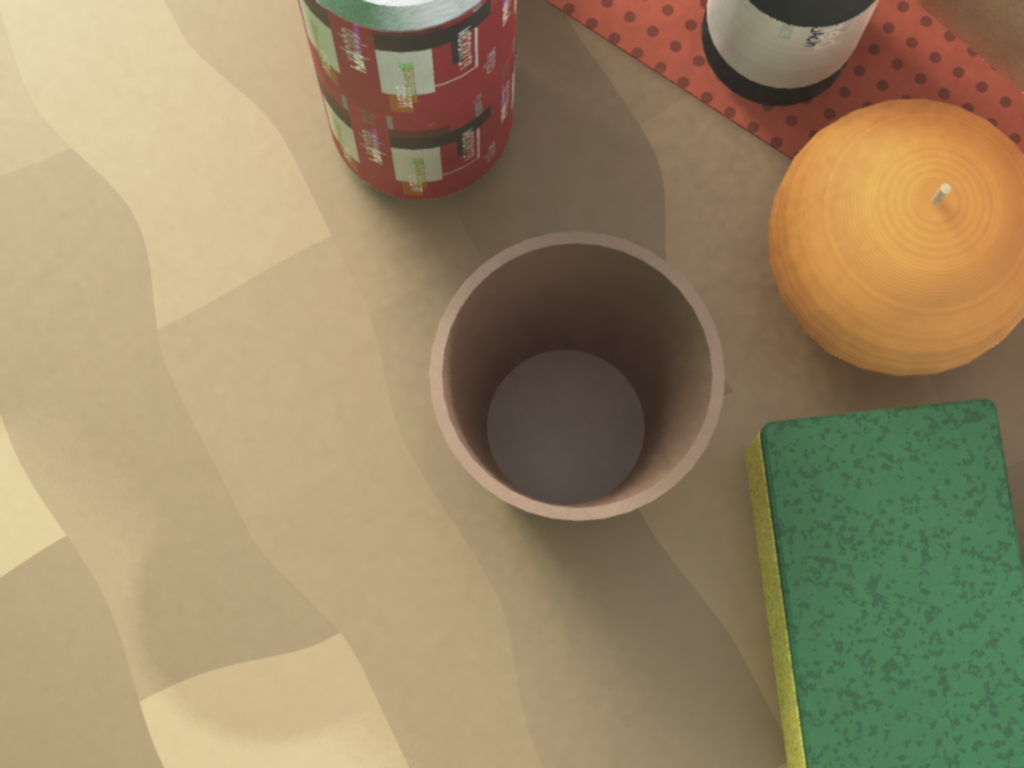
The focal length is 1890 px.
the spot at (470, 326) camera depth = 474 millimetres
the spot at (1010, 215) range from camera = 476 millimetres
point-to-point distance the spot at (470, 326)–the cup at (577, 376) = 63 millimetres
distance from camera to the cup at (577, 376) = 529 millimetres
sensor-to-spot at (977, 715) distance = 479 millimetres
